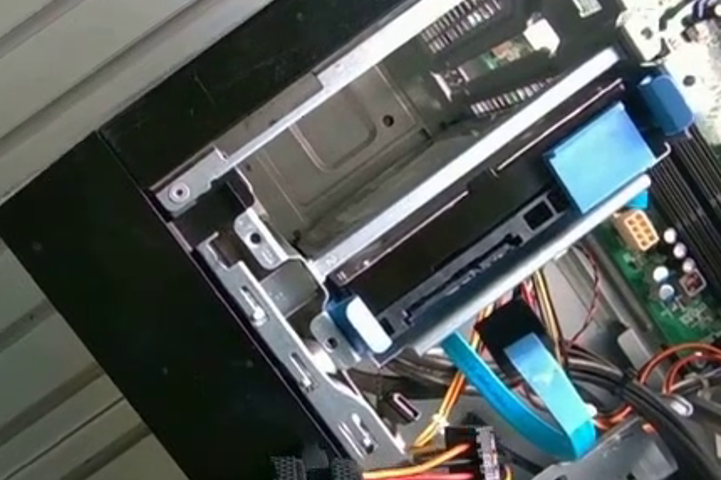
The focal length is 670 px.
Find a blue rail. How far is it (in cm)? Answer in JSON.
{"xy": [601, 151], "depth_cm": 18.7}
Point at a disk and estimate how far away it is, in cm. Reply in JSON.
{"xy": [477, 266], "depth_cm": 19.2}
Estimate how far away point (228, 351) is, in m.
0.169
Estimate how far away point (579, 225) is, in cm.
19.5
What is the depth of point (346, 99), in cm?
34.0
